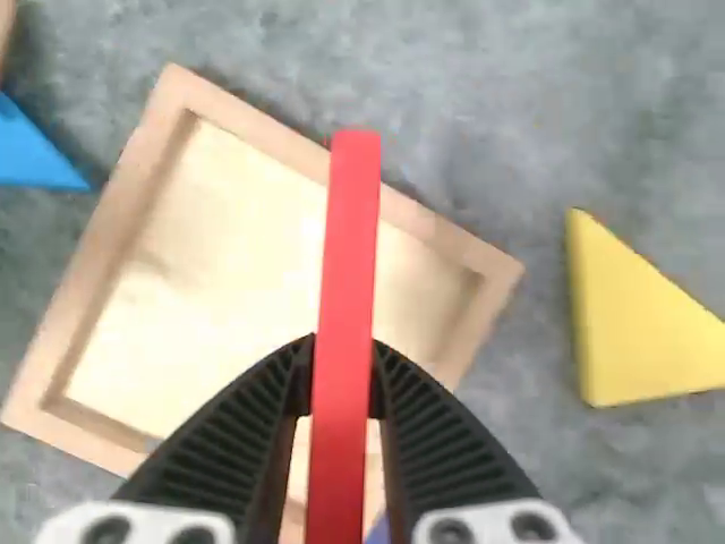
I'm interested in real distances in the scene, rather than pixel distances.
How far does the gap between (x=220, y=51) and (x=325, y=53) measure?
32mm

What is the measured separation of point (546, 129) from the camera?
6.63 inches

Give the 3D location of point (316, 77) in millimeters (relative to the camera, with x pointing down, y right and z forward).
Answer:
(-59, -13, 161)

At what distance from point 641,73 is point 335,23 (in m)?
0.100

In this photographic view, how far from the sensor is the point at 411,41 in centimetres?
16.1

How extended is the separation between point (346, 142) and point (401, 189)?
5.5 cm

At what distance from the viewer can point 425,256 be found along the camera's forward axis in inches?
6.62

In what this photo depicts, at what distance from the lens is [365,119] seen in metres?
0.164

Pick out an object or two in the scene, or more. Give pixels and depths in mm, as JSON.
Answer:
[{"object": "yellow triangle", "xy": [633, 329], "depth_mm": 172}]

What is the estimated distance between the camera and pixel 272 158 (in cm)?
16.2

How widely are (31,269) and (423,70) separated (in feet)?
0.461

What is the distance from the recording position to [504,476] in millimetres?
84

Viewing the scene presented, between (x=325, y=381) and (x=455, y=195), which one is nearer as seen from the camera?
(x=325, y=381)

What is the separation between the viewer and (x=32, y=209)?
163 mm

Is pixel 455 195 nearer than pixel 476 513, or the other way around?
pixel 476 513

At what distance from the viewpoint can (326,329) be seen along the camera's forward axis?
108mm

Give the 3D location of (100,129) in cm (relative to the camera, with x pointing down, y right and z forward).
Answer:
(-4.3, -8.0, 16.2)
